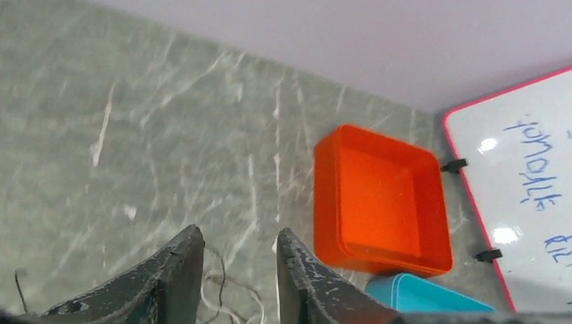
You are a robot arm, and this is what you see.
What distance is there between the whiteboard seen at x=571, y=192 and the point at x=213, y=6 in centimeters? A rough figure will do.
The distance is about 58 centimeters.
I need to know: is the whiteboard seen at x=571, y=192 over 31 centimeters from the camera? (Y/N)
Y.
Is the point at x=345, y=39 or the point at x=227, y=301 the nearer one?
The closer one is the point at x=227, y=301.
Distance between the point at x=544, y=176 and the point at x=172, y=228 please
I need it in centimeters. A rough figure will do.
That's roughly 56 centimeters.
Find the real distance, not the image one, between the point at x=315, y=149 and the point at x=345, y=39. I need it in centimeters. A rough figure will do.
It's about 16 centimeters.
